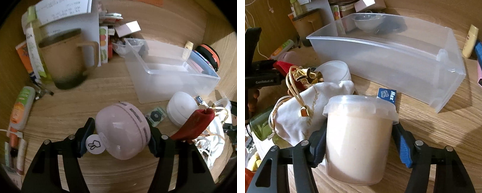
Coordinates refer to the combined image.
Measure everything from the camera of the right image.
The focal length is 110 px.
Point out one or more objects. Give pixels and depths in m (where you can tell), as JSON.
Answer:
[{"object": "small clear bowl", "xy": [368, 21]}, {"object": "cream-yellow tube", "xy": [470, 41]}, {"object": "white drawstring bag", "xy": [305, 110], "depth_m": 0.101}, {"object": "bin", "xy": [398, 60], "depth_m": 0.115}]

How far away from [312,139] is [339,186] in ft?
0.24

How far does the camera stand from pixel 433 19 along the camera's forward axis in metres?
0.22

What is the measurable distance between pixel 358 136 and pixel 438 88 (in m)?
0.10

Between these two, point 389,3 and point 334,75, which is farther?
point 389,3

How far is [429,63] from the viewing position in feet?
0.30

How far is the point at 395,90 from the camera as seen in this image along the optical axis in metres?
0.17

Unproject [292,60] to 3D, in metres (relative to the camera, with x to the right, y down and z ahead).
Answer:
(-0.139, -0.069, 0.176)

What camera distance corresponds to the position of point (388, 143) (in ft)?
0.27

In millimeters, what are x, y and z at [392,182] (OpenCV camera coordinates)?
(32, 96, 93)

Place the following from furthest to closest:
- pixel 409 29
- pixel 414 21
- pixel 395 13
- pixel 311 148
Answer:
pixel 395 13
pixel 409 29
pixel 414 21
pixel 311 148

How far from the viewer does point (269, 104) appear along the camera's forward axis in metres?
0.18

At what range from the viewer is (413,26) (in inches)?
7.53

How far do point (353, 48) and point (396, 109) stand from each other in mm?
104

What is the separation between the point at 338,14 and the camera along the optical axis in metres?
0.26

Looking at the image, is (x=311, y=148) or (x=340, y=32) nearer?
(x=311, y=148)

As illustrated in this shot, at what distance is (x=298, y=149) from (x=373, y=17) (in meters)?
0.30

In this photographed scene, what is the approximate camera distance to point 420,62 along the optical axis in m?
0.10
